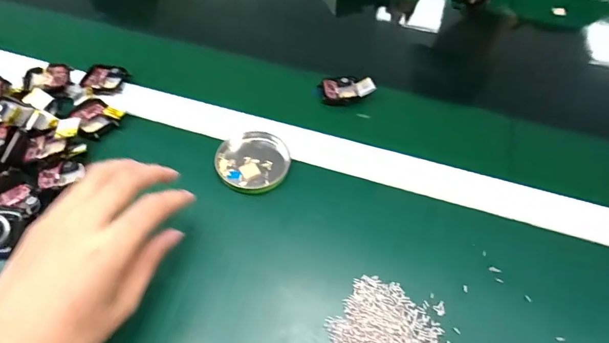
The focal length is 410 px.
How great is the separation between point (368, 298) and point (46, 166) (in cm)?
29.2

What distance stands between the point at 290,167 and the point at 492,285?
0.190m

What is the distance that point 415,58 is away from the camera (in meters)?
1.032

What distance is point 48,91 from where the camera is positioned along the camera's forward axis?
406mm

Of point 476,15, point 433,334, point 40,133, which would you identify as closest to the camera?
point 433,334

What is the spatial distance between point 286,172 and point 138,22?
114.6cm

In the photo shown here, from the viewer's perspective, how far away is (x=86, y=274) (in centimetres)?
22.0

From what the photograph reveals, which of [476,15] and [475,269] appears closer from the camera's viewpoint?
[475,269]

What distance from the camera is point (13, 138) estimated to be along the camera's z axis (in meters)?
0.345

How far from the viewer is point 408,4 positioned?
0.991 metres

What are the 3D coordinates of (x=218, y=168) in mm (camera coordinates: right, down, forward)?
(-78, -3, 369)

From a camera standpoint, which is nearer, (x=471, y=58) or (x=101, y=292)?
(x=101, y=292)

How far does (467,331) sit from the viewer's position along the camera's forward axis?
0.289 meters

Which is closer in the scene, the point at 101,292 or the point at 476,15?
the point at 101,292

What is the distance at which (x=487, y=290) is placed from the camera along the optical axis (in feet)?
1.014

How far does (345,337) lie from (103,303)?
15.8 centimetres

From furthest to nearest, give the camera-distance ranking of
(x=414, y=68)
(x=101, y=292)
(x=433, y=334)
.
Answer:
(x=414, y=68)
(x=433, y=334)
(x=101, y=292)

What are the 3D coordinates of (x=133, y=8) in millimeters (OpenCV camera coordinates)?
(-523, -500, 1245)

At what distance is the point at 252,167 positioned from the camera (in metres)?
0.372

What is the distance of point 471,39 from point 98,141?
861mm

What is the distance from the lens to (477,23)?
92.7cm

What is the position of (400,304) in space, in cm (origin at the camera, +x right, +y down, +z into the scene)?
(7.1, 9.8, 29.9)

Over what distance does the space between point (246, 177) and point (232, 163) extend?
0.022 m
